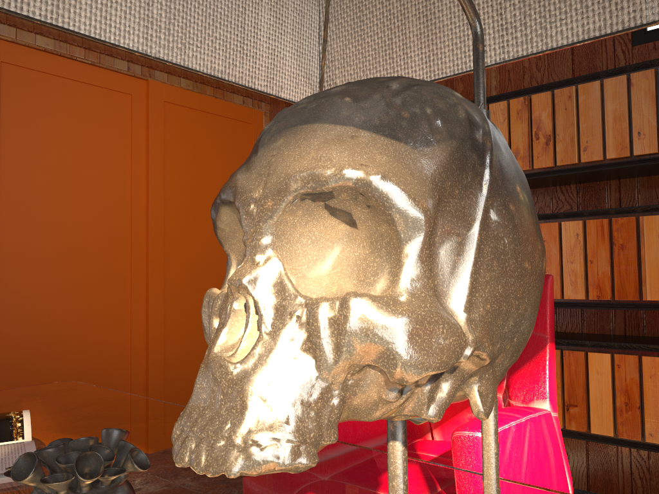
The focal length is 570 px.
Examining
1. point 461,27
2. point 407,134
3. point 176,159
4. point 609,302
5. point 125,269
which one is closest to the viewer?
point 407,134

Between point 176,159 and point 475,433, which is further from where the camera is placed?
point 176,159

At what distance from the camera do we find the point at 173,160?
10.8 ft

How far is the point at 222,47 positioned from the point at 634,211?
215 centimetres

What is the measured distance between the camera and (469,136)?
0.21 meters

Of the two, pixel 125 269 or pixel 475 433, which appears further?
pixel 125 269

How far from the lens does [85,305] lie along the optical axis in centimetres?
289

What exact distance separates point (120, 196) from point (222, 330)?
307cm

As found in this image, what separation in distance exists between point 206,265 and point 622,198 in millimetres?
2255

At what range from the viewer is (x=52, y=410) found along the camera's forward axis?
4.67ft

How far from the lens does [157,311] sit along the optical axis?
3.16 meters

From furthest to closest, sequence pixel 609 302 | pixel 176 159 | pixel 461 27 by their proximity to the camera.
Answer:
pixel 176 159 → pixel 609 302 → pixel 461 27

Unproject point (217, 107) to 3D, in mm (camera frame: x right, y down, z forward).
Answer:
(-696, -864, 3539)

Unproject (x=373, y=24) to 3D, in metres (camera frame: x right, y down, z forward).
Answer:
(0.03, -0.17, 0.42)

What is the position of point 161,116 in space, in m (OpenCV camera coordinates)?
(-0.95, -0.74, 3.23)

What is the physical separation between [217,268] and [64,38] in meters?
1.48

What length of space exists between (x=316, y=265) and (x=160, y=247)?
3.12 metres

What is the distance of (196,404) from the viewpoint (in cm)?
19

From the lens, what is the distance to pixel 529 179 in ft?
7.91

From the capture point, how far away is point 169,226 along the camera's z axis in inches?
128

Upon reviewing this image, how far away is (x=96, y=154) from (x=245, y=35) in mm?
2835

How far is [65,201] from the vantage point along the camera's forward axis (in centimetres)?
284
